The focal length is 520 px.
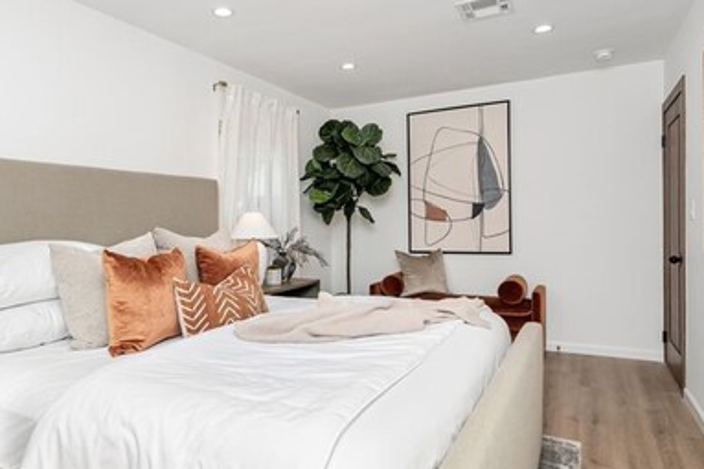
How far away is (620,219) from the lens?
15.1 feet

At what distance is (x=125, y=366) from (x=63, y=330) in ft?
2.53

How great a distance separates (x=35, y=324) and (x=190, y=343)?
2.23 feet

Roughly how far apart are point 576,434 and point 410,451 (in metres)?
2.18

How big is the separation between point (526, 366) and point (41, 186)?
2.37 meters

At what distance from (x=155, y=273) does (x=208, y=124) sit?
1.96 metres

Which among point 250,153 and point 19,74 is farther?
point 250,153

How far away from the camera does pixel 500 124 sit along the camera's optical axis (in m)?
4.91

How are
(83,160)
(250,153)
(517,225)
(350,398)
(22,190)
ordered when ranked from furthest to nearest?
(517,225)
(250,153)
(83,160)
(22,190)
(350,398)

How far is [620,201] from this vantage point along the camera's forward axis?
459 cm

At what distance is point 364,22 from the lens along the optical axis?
3279mm

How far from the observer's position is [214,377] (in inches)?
59.4

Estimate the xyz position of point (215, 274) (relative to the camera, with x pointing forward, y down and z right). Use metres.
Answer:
(2.67, 0.21, -0.72)

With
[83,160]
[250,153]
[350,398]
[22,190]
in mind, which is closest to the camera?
[350,398]

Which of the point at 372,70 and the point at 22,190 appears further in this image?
the point at 372,70

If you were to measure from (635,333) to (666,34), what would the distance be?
236cm

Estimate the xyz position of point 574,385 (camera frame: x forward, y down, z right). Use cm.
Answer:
(388, 106, 156)

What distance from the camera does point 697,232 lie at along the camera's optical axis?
3.22 meters

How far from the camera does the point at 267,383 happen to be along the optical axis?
4.87ft

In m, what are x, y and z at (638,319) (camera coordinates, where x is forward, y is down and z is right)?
(4.57, 0.69, 2.35)

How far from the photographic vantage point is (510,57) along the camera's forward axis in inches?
162

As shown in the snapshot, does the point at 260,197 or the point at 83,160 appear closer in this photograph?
the point at 83,160

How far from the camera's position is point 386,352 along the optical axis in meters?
1.83
